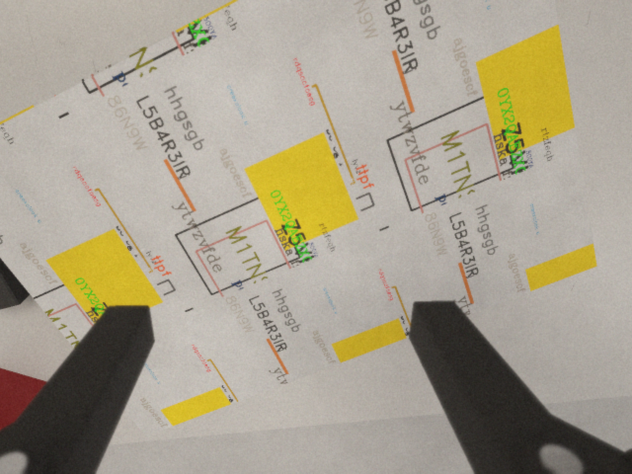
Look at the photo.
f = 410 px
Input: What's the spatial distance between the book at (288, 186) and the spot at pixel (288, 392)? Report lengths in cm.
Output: about 14.5 centimetres
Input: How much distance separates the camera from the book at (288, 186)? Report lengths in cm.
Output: about 17.5 centimetres
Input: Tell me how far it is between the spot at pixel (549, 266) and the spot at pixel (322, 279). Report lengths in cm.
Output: about 10.8 centimetres
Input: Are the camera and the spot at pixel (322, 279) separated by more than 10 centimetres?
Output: yes
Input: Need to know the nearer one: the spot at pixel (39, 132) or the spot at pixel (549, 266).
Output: the spot at pixel (39, 132)
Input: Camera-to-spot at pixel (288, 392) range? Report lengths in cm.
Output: about 25.7 centimetres
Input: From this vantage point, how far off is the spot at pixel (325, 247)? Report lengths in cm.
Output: about 18.8 centimetres
